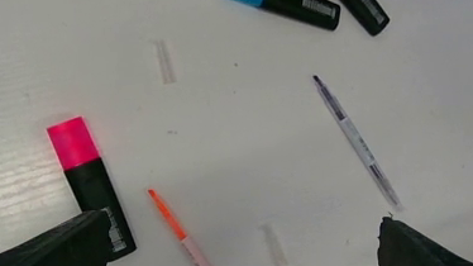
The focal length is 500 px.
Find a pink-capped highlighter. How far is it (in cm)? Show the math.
Location: (90, 185)
Opposite edges: (64, 122), (121, 256)
Apparent size = √((121 - 64)² + (256 - 122)²) = 146 px
Physical size ≈ 10.3 cm
Depth = focal length × physical size / apparent size = 500 × 10.3 / 146 = 35.3 cm
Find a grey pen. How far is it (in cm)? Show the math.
Location: (357, 142)
Opposite edges: (314, 75), (400, 210)
Apparent size = √((400 - 314)² + (210 - 75)²) = 160 px
Physical size ≈ 14.7 cm
Depth = focal length × physical size / apparent size = 500 × 14.7 / 160 = 45.9 cm
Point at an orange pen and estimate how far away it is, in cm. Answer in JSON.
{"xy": [200, 261], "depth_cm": 38.7}
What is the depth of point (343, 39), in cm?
44.6
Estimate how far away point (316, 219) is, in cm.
42.7
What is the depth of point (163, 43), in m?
0.389
